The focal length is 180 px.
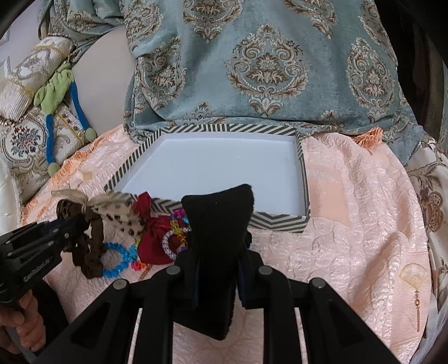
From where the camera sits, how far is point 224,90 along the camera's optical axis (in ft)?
1.375

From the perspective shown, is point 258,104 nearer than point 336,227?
No

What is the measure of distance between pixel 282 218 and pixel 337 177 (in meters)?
0.170

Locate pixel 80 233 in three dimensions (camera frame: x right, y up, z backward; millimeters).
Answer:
(-156, -54, -139)

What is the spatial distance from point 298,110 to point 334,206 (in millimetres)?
264

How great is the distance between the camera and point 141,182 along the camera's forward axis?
32.0 cm

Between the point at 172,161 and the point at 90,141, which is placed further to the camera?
the point at 90,141

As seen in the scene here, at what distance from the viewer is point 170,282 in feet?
0.212

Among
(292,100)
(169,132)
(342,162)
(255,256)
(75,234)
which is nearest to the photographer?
(255,256)

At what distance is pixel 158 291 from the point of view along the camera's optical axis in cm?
5.7

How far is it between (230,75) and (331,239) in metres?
0.427

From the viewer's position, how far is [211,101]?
441mm

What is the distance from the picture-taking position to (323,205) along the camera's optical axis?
0.229 meters

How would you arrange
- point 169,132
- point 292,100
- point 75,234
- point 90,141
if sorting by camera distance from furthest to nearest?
point 90,141
point 169,132
point 292,100
point 75,234

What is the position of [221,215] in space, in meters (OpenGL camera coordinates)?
(-0.001, -0.019, -0.100)

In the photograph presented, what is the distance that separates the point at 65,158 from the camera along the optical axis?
0.562 m

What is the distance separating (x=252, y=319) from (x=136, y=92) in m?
0.613

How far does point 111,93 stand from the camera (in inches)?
22.22

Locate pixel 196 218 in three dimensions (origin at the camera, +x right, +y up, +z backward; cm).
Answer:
(-1.7, -2.2, -10.4)

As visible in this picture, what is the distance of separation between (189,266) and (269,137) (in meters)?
0.338

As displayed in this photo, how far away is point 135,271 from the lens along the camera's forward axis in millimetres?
179

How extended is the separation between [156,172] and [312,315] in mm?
340

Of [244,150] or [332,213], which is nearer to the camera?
[332,213]
